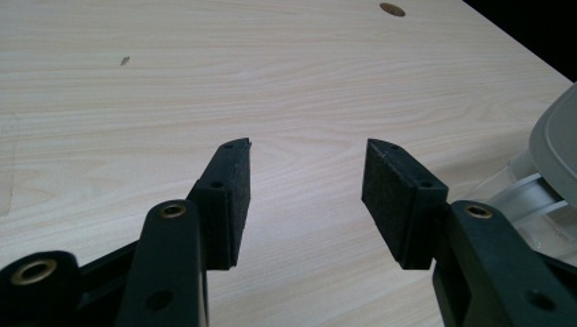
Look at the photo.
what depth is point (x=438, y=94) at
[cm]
38.6 cm

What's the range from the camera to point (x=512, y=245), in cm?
6.1 cm

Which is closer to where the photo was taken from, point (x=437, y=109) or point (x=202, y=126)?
point (x=202, y=126)

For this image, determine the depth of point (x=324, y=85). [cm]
34.0 cm

